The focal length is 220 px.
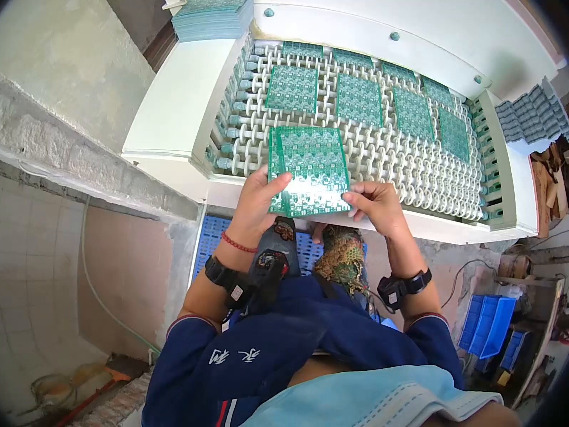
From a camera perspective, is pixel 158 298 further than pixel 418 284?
Yes

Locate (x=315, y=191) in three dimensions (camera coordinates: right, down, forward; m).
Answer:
(0.048, -0.033, 0.338)

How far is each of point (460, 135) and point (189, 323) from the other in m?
0.75

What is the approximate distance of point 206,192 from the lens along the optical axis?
1260 millimetres

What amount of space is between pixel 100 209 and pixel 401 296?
2178mm

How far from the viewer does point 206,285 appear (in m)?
0.34

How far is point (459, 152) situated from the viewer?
1.365 ft

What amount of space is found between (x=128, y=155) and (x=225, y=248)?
0.788ft

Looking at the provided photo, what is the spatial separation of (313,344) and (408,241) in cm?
21.6

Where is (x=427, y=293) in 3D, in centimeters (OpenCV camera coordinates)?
(26.5, 14.3, 32.1)

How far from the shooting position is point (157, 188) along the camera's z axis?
0.82 metres

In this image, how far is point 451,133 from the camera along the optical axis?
42.3 centimetres

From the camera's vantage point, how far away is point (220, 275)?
332mm

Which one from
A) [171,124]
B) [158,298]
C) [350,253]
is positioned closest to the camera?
[171,124]

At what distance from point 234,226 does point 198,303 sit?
15.2cm

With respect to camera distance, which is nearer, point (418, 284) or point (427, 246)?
point (418, 284)

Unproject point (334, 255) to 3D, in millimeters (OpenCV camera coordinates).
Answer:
(152, 128, 651)

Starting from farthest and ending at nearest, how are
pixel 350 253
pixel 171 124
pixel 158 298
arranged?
pixel 158 298 > pixel 350 253 > pixel 171 124

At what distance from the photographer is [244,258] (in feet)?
1.12

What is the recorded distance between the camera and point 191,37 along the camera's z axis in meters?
0.32

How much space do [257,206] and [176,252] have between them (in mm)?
1235

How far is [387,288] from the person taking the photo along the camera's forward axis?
326mm

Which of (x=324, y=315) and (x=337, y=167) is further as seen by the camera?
(x=337, y=167)
